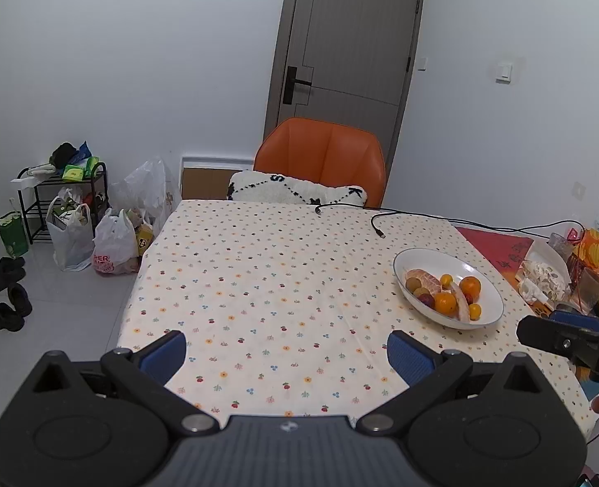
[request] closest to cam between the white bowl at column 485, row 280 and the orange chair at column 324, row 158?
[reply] The white bowl.
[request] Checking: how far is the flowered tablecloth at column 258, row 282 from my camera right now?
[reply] 0.444 m.
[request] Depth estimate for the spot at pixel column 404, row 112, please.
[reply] 1.857 m.
